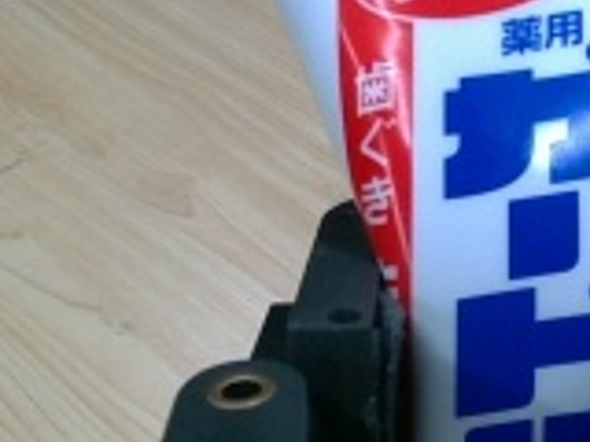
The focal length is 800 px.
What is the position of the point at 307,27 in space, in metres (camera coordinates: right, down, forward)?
(0.001, -0.018, 0.075)

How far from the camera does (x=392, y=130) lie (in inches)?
2.93

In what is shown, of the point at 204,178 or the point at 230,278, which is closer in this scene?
the point at 230,278

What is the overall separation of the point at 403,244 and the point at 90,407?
0.273 meters

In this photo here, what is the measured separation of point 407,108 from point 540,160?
1.4 cm

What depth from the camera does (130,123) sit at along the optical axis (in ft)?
1.476

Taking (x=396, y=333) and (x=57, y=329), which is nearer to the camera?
(x=396, y=333)

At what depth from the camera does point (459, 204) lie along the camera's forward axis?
0.076 metres

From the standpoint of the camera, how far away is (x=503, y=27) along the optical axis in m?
0.070

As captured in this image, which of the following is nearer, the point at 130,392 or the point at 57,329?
the point at 130,392

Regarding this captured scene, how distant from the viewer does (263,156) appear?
42.4cm

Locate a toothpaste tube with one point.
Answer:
(536, 237)

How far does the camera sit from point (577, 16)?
0.069 metres

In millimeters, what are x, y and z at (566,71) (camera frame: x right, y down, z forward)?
(25, -14, 70)

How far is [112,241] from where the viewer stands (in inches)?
15.31

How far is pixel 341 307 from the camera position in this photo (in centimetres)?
7.6

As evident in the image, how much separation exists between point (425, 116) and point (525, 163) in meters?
0.011

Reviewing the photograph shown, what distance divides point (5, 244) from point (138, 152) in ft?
0.261
